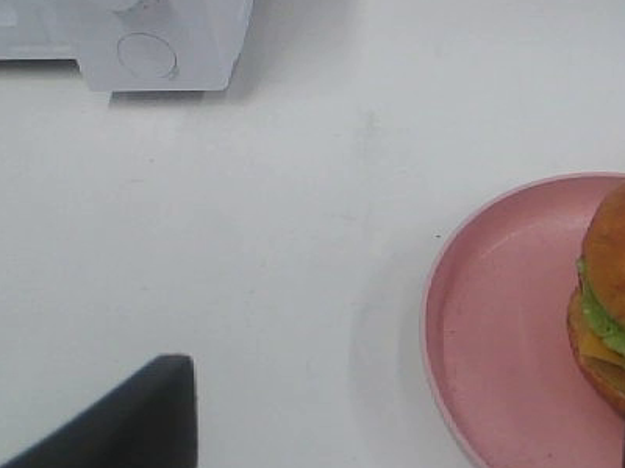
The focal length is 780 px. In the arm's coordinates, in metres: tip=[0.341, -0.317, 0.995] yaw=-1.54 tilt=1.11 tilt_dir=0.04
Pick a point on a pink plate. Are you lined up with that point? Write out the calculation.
Pink plate: at (517, 403)
Going straight down, the gripper lands: below the image
Gap right in the image ≈ 0.050 m
Gap up in the image ≈ 0.130 m
Image right, in the arm's axes = (cos(yaw), sin(yaw)) = (cos(-1.54), sin(-1.54)) = (0.031, -1.000)
Image up, in the arm's axes = (-sin(yaw), cos(yaw)) = (1.000, 0.031)
Move = gap right × image right + gap up × image up = 0.050 × (0.031, -1.000) + 0.130 × (1.000, 0.031) = (0.132, -0.046) m
New position = tip + move = (0.341, -0.317) + (0.132, -0.046) = (0.473, -0.363) m
Distance to move = √(0.132² + (-0.046)²) = 0.140 m
Lined up (within 0.02 m)? 0.140 ≥ 0.02, so no
